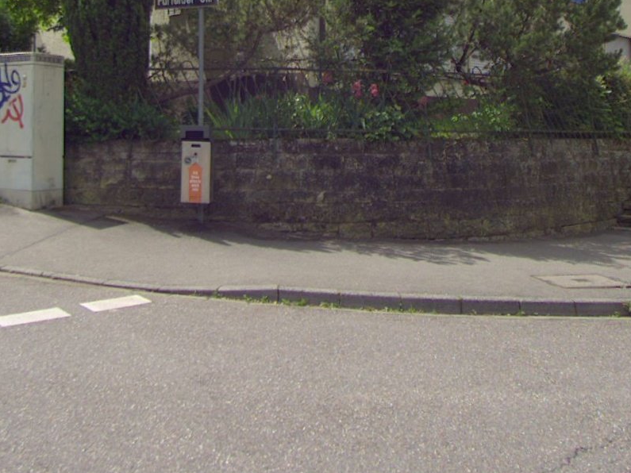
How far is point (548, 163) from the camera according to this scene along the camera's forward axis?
37.5 ft

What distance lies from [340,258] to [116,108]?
363 centimetres

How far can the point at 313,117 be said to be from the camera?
9.79 m

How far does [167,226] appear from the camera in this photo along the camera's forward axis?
29.4 feet

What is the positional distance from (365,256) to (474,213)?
8.56 feet

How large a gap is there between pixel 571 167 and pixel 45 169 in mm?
7518

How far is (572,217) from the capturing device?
1167cm

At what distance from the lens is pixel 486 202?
10368mm

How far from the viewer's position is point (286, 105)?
32.1 ft

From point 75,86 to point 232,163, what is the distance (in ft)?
8.08

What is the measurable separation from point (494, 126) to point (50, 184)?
5.86 m

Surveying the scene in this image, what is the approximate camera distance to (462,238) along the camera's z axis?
986 centimetres

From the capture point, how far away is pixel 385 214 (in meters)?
9.77

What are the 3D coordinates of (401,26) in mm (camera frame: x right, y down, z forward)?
(1111, -2603, 10034)

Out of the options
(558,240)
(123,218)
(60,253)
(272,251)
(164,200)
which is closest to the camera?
(60,253)

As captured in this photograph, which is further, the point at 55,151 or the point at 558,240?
the point at 558,240

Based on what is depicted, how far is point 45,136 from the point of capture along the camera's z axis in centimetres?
919

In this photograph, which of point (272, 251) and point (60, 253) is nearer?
point (60, 253)

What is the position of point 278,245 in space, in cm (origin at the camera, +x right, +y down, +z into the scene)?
(-40, 9, 840)

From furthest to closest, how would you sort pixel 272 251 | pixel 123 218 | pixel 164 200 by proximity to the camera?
pixel 164 200, pixel 123 218, pixel 272 251

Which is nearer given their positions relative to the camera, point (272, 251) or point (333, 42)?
point (272, 251)

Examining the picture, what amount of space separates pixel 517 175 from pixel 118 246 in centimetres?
561

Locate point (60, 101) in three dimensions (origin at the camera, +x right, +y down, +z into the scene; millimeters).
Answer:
(-3091, -1558, 9263)
